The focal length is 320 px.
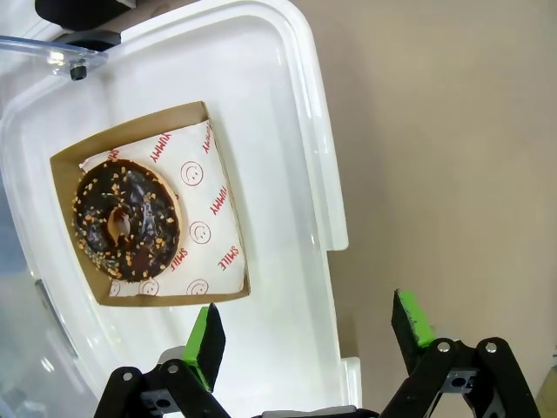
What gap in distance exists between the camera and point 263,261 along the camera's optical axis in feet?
0.769

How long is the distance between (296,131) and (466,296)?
201 mm

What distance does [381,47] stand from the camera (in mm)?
191

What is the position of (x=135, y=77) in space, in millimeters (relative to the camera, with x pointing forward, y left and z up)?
(202, 105, 100)

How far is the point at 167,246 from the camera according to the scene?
0.211 m

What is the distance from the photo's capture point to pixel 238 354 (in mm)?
264

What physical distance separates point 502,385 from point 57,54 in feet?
0.849

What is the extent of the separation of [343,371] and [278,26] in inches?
10.19

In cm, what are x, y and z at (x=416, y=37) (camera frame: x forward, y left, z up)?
(18.6, -9.9, 12.5)

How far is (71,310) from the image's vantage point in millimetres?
274

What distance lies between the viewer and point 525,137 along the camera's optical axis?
19.3 centimetres

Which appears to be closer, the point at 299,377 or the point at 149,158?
the point at 149,158

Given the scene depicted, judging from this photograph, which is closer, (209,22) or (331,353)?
(209,22)

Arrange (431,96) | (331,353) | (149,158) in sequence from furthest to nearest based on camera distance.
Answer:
(331,353), (149,158), (431,96)

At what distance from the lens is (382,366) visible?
0.855 feet

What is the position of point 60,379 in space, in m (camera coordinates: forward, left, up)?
(0.256, 0.242, -0.185)

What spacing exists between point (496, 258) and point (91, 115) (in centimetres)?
35.9

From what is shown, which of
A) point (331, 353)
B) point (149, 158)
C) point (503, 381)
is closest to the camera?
point (503, 381)

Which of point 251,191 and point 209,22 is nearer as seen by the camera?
point 209,22

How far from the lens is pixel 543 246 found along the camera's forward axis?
8.44 inches

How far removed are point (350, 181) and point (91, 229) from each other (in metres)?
0.197

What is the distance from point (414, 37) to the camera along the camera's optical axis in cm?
18.6

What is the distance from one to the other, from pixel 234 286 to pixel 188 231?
2.16 inches
